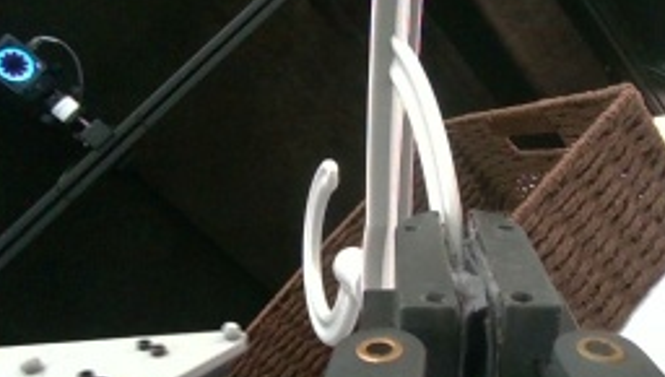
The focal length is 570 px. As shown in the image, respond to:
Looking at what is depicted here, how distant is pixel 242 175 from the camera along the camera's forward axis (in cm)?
119.9

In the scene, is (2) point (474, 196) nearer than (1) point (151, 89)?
Yes

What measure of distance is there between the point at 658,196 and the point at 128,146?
3.172 ft

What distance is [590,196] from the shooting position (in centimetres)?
33.5

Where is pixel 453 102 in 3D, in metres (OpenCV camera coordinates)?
(0.285, -0.200, 1.314)

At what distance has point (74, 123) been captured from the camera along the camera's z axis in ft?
3.63

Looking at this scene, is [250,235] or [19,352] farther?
[250,235]

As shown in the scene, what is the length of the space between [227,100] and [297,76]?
0.496 ft

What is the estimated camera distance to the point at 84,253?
1.14 metres

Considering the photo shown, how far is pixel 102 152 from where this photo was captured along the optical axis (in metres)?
1.11

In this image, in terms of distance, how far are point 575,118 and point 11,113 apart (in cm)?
101.7

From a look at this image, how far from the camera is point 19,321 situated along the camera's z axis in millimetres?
1117

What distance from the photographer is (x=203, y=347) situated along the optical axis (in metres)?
0.20

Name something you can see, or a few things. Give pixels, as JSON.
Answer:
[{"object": "hook", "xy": [313, 263]}]

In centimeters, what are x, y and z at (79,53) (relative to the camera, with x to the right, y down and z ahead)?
(-45.3, -24.3, 111.1)

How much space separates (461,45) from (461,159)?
0.78m

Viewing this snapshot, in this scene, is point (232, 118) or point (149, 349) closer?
point (149, 349)

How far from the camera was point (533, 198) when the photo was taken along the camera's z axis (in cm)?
32.4
